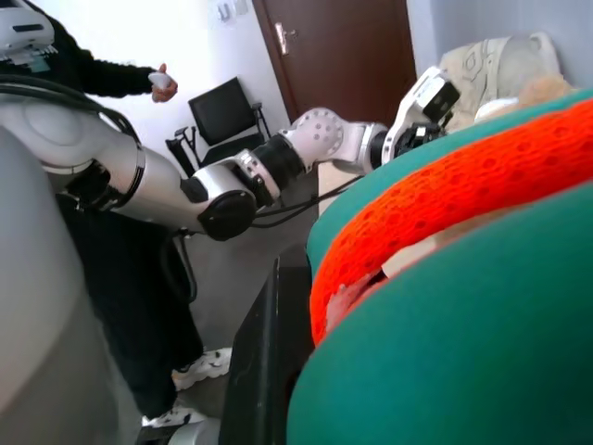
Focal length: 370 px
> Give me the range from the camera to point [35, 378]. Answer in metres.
That's 0.213 metres.
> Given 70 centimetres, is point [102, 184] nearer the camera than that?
yes
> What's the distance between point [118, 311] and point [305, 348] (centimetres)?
~94.1 centimetres
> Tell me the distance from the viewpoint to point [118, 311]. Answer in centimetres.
Somewhere near 88.6 centimetres.
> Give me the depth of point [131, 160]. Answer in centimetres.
Looks like 31.0 centimetres.
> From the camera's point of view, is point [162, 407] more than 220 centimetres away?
no
